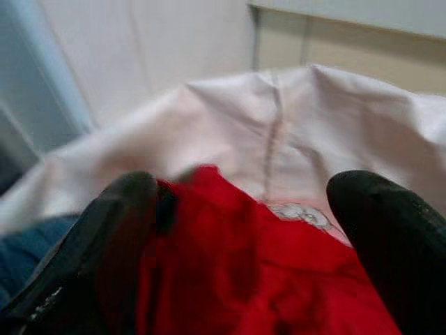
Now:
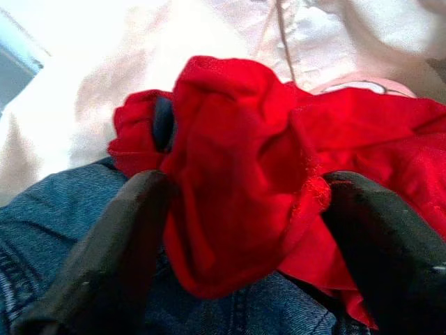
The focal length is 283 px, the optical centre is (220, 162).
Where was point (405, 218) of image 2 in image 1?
on the gripper
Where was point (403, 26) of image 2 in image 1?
hidden
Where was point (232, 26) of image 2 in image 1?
[233, 144]
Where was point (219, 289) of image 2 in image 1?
out of view
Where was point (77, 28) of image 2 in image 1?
[124, 114]
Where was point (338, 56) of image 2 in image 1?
[303, 184]
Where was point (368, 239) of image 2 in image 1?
on the gripper
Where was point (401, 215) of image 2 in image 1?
on the gripper
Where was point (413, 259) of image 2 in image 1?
on the gripper
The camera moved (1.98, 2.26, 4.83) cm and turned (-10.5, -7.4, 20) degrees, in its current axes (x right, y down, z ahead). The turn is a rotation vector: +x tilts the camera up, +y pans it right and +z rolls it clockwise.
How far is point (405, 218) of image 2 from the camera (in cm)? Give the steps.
In image 1: it moves with the camera, so can't triangulate
Estimated depth ≈ 6.6 cm
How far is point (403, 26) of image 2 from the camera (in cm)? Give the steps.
In image 1: hidden, so can't triangulate
Estimated depth ≈ 21.9 cm
